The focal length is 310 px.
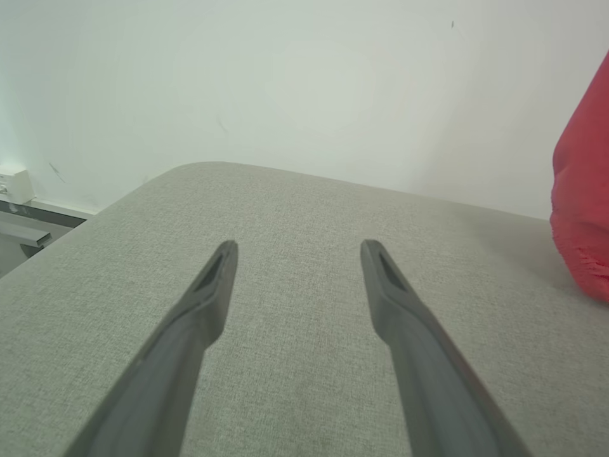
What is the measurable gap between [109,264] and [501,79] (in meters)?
0.628

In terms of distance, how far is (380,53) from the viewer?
0.522m

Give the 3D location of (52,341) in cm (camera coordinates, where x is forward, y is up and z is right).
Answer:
(20.3, -7.8, -17.3)

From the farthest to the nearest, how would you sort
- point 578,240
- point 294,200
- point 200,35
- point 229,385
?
point 200,35 > point 294,200 > point 578,240 > point 229,385

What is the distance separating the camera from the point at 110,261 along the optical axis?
274 millimetres

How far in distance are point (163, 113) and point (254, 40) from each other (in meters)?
0.243

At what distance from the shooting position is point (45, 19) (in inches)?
22.55

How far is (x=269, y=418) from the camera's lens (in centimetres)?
18.1

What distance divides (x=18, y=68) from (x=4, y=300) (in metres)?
0.702

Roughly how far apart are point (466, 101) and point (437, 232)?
31.9 cm

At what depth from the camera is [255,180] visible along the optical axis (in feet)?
1.439

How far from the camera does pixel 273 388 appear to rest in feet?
0.638

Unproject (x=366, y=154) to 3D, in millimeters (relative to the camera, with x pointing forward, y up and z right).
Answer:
(608, 144, 122)

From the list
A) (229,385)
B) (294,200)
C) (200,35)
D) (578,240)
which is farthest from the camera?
(200,35)

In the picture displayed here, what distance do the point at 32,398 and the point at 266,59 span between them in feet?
1.853

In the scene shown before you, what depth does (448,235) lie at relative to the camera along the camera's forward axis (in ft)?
1.161

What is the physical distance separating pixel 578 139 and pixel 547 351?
0.562 ft

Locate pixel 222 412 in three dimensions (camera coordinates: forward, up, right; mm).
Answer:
(180, -108, -48)

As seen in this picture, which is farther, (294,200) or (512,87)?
(512,87)

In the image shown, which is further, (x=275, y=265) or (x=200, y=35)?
(x=200, y=35)

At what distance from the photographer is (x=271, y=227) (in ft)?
1.087

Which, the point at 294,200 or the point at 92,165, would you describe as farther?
the point at 92,165

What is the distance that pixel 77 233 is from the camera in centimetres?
31.9
